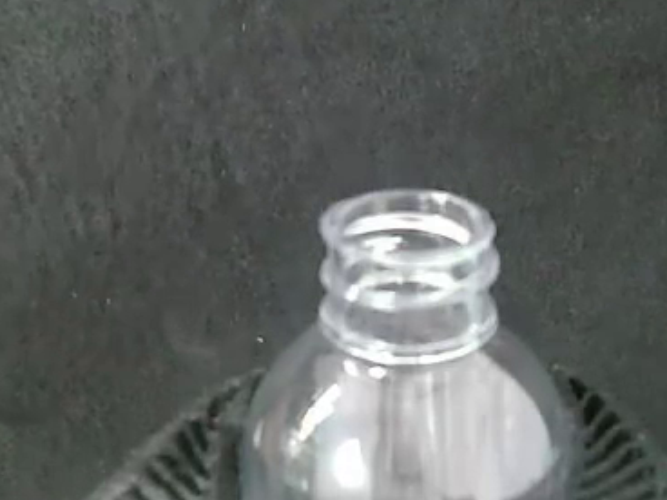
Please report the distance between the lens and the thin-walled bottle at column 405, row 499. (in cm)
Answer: 10.1
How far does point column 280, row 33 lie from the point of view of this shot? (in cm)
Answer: 21.3
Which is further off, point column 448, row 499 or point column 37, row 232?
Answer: point column 37, row 232
